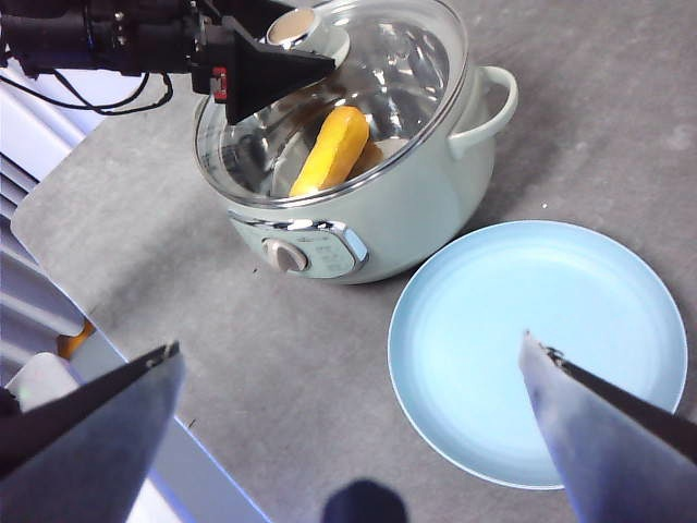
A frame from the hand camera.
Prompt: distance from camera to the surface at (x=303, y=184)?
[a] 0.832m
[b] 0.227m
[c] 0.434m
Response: c

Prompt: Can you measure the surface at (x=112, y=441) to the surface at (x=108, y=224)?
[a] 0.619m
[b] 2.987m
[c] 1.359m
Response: a

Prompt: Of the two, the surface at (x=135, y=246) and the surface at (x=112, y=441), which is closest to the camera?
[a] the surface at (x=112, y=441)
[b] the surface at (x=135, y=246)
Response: a

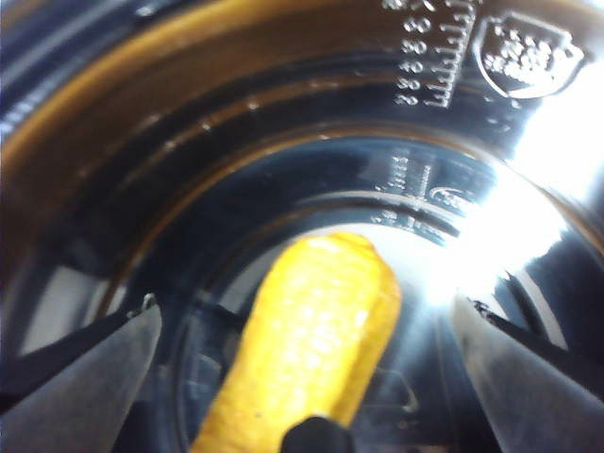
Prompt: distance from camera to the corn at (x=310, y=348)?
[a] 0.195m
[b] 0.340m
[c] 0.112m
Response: c

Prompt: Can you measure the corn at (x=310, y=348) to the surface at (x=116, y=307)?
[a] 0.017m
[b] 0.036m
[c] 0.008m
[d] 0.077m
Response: d

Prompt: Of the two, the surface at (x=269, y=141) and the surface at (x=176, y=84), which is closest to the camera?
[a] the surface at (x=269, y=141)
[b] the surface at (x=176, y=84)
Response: b

